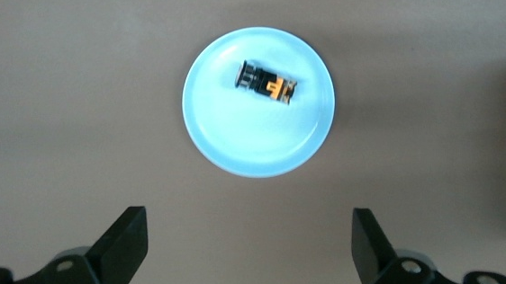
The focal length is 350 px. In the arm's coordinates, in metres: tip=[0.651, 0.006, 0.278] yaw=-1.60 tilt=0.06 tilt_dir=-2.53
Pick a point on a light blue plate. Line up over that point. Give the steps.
Light blue plate: at (255, 136)
Going straight down, the gripper lands at: (255, 115)
Error right in the image ≈ -0.001 m
Error up in the image ≈ -0.026 m
Image right, in the arm's axes = (cos(yaw), sin(yaw)) = (cos(-1.60), sin(-1.60)) = (-0.029, -1.000)
Image up, in the arm's axes = (-sin(yaw), cos(yaw)) = (1.000, -0.029)
Move = error right × image right + error up × image up = -0.001 × (-0.029, -1.000) + (-0.026) × (1.000, -0.029) = (-0.026, 0.002) m
Goal = tip + move = (0.651, 0.006) + (-0.026, 0.002) = (0.625, 0.008) m
Distance to move = √((-0.026)² + 0.002²) = 0.026 m
Lined up before moving (within 0.02 m)? 0.026 ≥ 0.02, so no
